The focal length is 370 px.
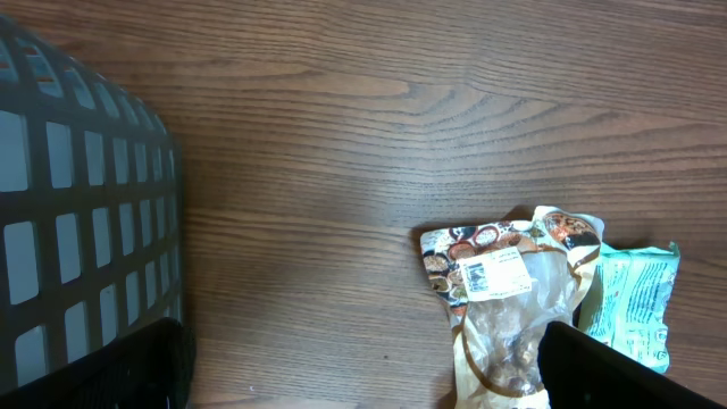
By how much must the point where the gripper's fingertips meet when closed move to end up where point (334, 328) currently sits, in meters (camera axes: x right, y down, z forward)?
(-0.026, 0.074, 0.228)

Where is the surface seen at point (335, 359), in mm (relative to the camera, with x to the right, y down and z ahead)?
(-26, 136, 326)

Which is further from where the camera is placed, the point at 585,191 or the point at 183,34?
the point at 585,191

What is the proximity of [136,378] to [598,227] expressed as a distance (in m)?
0.342

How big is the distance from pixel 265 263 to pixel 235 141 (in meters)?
0.105

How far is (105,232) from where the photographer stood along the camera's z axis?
0.554 ft

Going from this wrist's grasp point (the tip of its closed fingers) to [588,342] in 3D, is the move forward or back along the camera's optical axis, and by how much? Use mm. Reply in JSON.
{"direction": "back", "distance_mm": 17}

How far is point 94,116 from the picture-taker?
0.165 m

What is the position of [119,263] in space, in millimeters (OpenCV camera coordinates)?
(-122, 28, 182)

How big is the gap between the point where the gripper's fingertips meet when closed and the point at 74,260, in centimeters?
12.6

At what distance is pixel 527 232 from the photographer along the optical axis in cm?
29.7

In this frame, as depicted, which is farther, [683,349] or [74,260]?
[683,349]

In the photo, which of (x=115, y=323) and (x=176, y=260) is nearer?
(x=115, y=323)

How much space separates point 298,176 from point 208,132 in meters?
0.081

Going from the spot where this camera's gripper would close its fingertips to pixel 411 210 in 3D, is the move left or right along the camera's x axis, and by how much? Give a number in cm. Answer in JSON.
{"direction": "right", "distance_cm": 4.1}

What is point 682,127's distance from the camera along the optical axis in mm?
325

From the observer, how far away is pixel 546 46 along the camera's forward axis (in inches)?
12.26

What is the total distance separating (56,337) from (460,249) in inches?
9.79

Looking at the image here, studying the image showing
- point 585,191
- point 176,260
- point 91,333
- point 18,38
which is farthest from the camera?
point 585,191

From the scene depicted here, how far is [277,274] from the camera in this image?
0.316 meters

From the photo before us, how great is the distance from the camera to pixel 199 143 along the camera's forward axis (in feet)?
0.991

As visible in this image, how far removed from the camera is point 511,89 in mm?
313

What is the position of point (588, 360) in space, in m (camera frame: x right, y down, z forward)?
(0.046, 0.032, 0.075)

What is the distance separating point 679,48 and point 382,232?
0.305m

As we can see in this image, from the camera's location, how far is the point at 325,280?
31.9cm

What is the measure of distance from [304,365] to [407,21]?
0.307 meters

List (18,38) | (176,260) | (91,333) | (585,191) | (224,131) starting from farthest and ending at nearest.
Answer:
(585,191), (224,131), (176,260), (91,333), (18,38)
